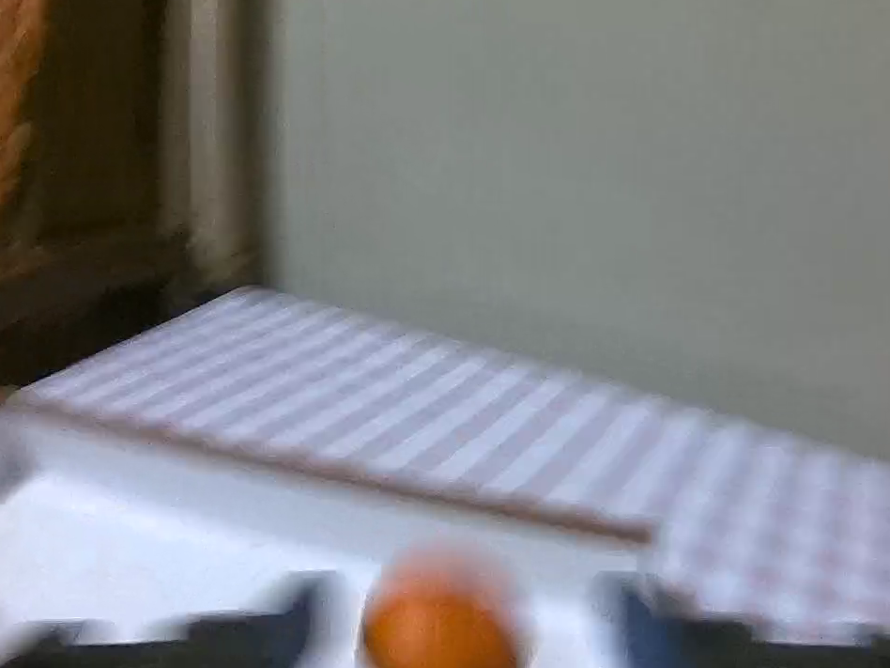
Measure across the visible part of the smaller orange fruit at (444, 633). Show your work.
Real size ≈ 2.9 cm
Edges: (363, 641), (510, 628)
Size in the image = √((510 - 363)² + (641 - 628)²) = 148 px
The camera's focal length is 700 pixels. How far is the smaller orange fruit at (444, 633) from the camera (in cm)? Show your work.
Depth = focal length × real size / size in the image = 700 × 2.9 / 148 = 13.7 cm
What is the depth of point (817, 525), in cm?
33.2
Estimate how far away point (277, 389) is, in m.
0.445
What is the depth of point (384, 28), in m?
0.502
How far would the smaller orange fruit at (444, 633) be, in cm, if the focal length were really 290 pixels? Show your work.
Depth = focal length × real size / size in the image = 290 × 2.9 / 148 = 5.7 cm
